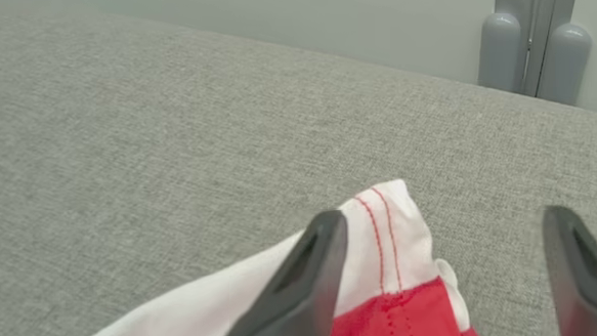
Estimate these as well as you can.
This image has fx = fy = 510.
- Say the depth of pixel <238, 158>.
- 21.3 centimeters
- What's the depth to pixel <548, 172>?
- 18.2 centimeters
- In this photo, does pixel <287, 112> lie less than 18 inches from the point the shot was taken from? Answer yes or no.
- yes
